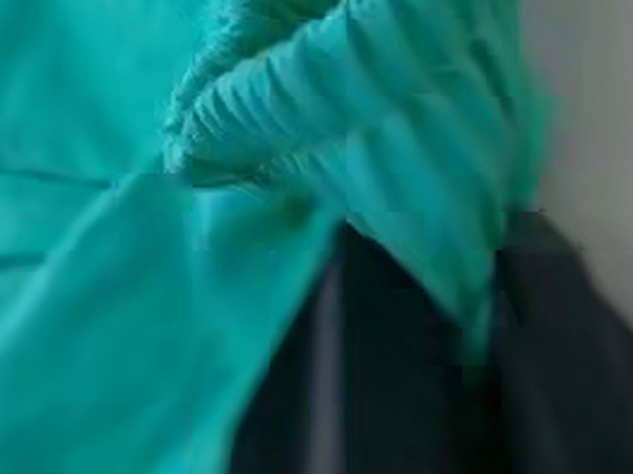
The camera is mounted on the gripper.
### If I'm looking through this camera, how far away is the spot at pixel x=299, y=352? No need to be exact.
0.07 meters

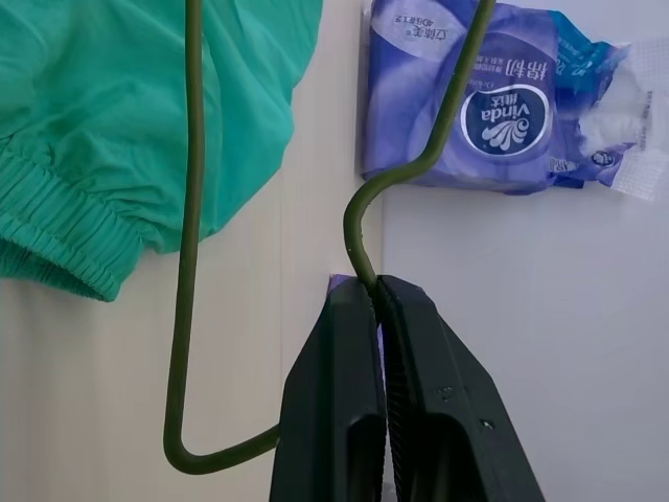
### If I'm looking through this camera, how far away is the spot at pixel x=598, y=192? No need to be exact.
0.62 meters

